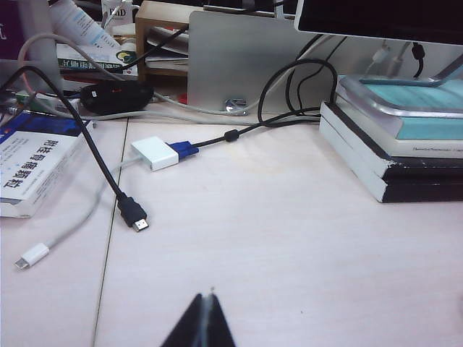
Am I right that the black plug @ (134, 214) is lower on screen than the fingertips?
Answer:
No
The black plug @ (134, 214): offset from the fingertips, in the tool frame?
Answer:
Left by 98 mm, down by 119 mm, forward by 208 mm
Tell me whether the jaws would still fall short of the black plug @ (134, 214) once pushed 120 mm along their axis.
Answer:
Yes
